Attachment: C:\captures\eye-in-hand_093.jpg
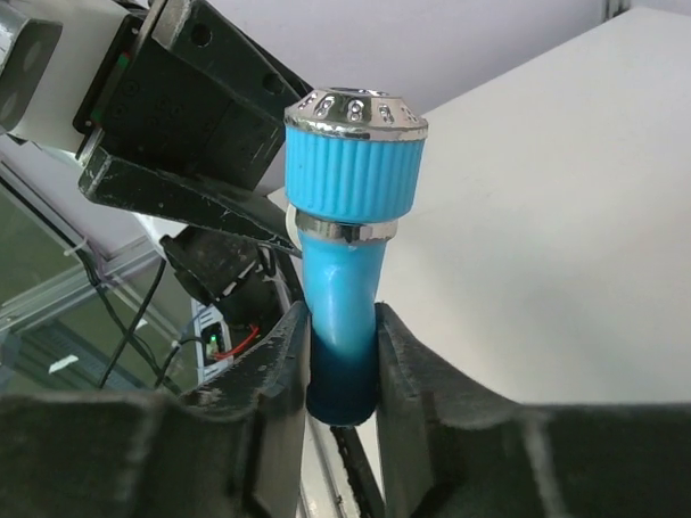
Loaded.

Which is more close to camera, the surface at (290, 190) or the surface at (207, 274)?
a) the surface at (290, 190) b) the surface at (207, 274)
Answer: a)
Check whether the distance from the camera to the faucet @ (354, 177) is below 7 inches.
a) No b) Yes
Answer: b)
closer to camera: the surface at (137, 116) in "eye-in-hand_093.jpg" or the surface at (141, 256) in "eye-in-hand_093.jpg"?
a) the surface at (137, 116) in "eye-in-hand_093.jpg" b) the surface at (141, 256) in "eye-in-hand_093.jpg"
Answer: a)
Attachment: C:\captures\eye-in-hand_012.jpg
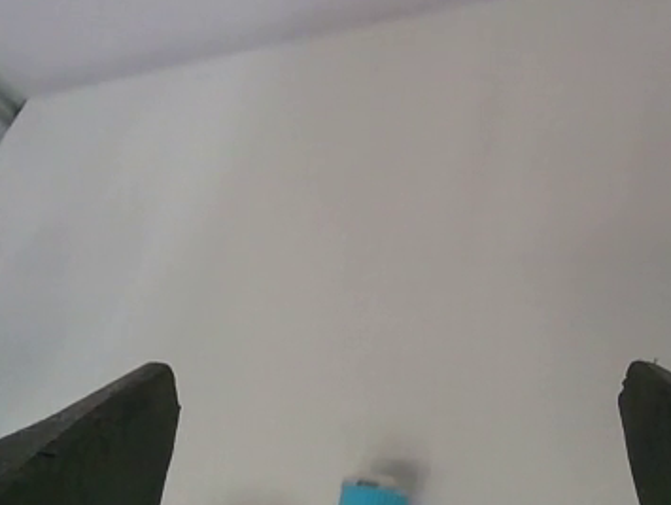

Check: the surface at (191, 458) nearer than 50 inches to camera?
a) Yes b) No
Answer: a)
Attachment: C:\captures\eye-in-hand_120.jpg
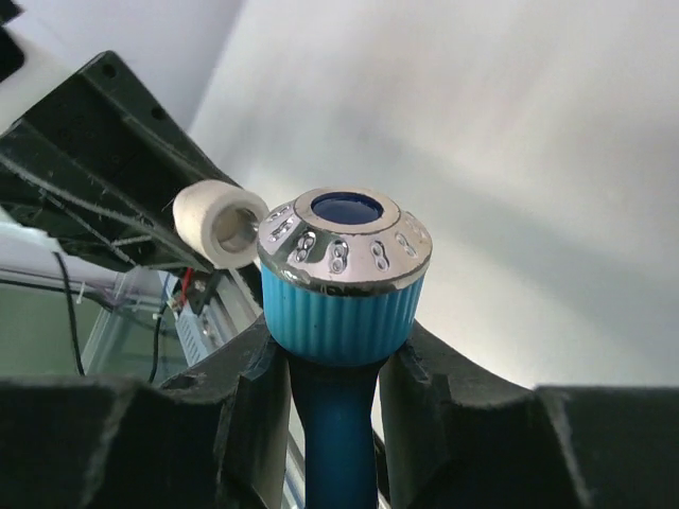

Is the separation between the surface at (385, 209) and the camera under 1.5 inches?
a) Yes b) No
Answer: b)
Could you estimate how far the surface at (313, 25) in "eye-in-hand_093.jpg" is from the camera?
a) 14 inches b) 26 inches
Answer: b)
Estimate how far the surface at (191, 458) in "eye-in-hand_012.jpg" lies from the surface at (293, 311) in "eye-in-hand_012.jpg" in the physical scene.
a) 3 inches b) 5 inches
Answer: b)
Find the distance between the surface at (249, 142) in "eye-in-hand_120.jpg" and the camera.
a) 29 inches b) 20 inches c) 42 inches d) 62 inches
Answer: b)
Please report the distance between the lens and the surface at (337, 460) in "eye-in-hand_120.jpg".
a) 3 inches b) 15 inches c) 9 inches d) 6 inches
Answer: a)
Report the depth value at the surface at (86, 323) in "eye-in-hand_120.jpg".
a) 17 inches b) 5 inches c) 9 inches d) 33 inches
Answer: d)
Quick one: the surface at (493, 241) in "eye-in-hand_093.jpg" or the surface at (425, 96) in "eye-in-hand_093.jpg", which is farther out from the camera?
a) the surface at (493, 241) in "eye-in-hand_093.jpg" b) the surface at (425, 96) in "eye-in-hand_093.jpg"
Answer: b)
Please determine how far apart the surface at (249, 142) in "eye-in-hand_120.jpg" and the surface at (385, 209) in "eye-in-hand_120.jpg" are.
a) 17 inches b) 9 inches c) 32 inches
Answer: a)
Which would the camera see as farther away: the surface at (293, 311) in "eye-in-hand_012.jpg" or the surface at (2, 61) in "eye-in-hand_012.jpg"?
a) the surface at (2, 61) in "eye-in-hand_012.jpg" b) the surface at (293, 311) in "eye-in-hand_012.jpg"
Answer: a)
